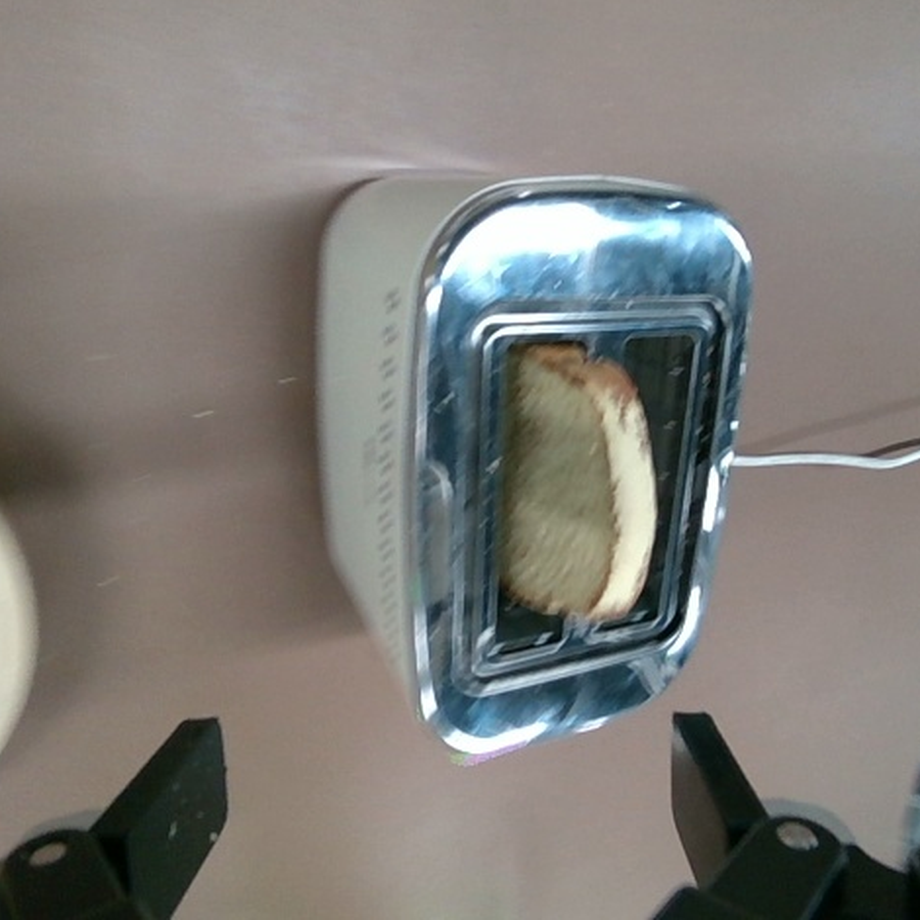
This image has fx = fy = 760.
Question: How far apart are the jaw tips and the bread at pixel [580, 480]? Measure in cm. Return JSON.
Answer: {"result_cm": 13.1}

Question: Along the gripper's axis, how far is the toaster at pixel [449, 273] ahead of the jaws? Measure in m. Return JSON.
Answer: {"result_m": 0.110}

